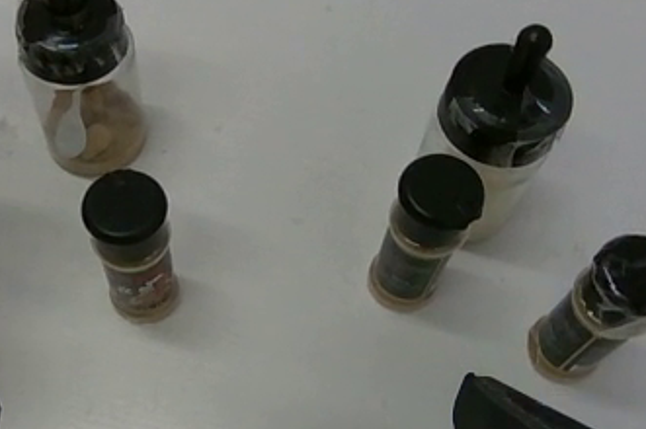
Would you say the small black-capped jar located at (637,279) is less than 100 mm from the gripper's fingertips? nope
